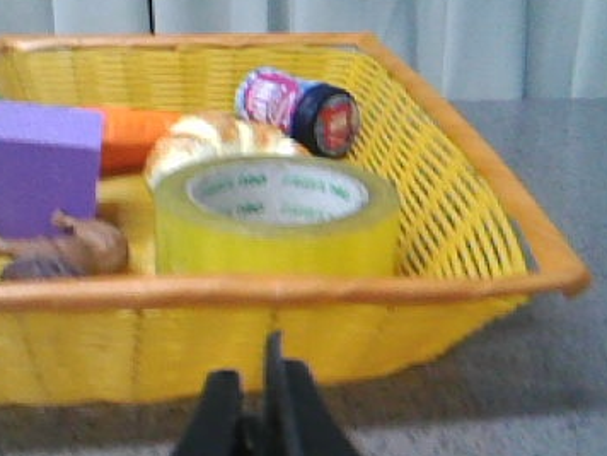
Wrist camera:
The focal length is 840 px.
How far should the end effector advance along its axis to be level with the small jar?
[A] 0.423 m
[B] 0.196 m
[A] 0.423 m

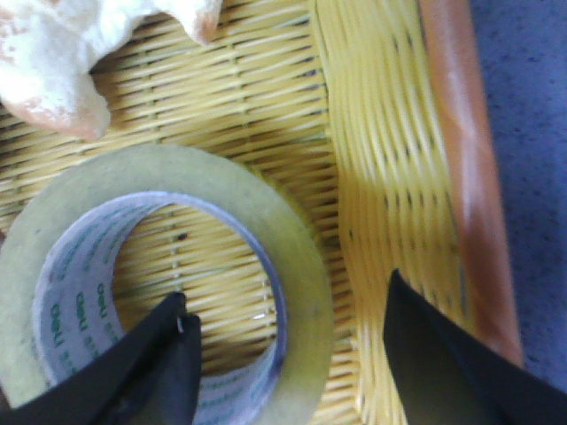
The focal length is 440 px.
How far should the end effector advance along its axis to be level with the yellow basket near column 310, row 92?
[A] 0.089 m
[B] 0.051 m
[A] 0.089 m

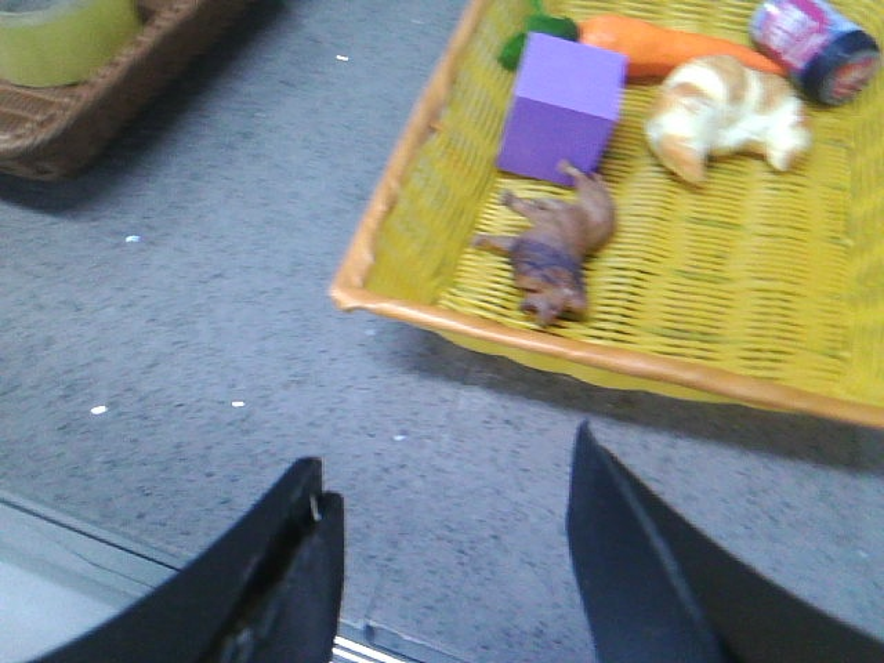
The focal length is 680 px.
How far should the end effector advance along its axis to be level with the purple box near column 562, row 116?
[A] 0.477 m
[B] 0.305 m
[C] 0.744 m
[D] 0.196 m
[B] 0.305 m

